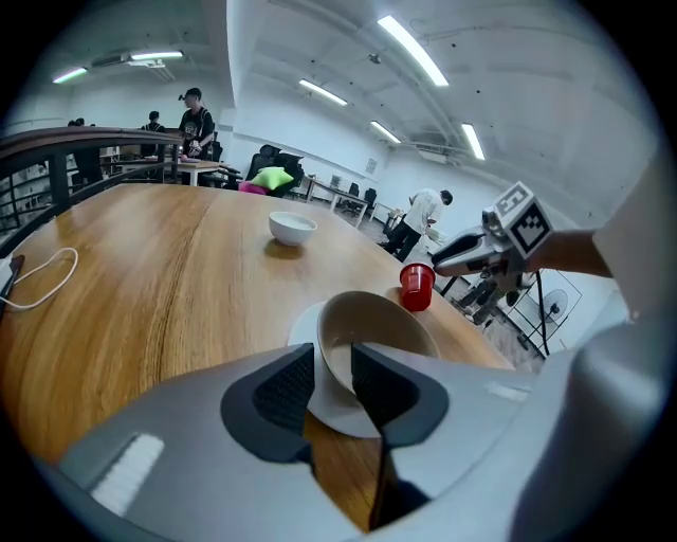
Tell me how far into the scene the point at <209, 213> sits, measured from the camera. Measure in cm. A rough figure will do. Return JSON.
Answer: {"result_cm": 32}
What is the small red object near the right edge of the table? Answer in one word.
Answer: Cup
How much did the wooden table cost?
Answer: I can't tell the table's price from the photo.
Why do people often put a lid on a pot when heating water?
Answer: To make it boil faster
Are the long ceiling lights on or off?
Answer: Switched on
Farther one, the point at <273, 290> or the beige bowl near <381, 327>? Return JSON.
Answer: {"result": "point at <273, 290>"}
